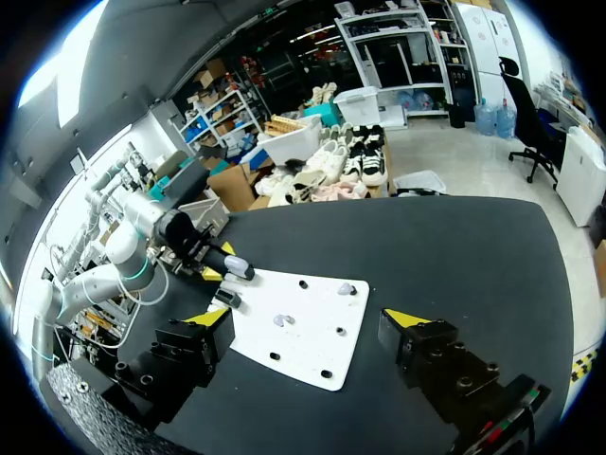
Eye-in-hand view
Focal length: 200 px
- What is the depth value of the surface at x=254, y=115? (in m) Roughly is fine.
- 3.0 m
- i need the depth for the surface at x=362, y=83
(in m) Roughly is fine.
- 2.5 m
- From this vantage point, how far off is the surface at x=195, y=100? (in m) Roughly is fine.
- 2.8 m
